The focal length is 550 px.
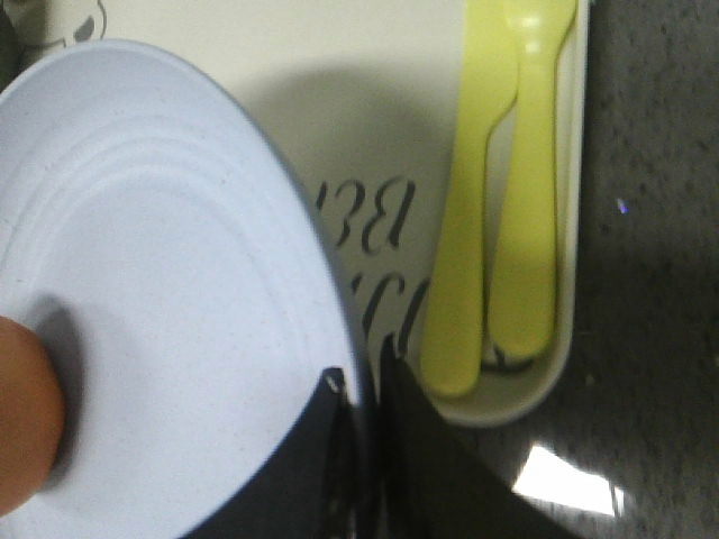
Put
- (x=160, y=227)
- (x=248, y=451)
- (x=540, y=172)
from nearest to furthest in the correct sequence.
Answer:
(x=248, y=451)
(x=160, y=227)
(x=540, y=172)

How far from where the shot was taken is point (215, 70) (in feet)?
0.890

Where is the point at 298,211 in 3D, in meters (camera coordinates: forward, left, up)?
(0.102, 0.011, 0.008)

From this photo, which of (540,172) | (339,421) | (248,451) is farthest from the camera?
(540,172)

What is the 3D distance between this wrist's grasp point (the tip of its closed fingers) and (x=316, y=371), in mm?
18

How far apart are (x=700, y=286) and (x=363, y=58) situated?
0.502 feet

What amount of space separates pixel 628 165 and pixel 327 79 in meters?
0.127

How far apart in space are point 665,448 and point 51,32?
36.8 cm

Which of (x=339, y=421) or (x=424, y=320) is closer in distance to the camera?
(x=339, y=421)

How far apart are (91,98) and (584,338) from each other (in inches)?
6.83

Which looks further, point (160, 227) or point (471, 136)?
point (471, 136)

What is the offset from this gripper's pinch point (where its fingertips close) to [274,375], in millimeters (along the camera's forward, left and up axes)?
(21, 23, 2)

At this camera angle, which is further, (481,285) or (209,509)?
(481,285)

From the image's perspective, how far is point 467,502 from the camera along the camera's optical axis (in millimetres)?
68

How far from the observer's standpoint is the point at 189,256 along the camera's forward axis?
158mm

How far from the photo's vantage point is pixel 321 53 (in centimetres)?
24.5

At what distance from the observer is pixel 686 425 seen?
0.174 metres

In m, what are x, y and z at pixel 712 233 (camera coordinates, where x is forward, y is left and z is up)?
(0.176, -0.113, 0.007)

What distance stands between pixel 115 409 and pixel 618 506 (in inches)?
6.41

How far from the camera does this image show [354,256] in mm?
227

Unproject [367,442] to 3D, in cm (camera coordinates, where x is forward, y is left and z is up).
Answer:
(9.8, -0.2, -3.3)

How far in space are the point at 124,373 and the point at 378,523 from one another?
0.348 feet

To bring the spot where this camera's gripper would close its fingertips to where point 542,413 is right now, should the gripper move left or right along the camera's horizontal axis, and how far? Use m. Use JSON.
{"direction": "right", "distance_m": 0.061}

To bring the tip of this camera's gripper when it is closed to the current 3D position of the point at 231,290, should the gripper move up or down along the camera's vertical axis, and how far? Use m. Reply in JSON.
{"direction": "up", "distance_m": 0.023}

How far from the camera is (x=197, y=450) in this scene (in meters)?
0.153

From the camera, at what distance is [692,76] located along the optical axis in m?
0.184

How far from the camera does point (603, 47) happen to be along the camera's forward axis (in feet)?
0.645
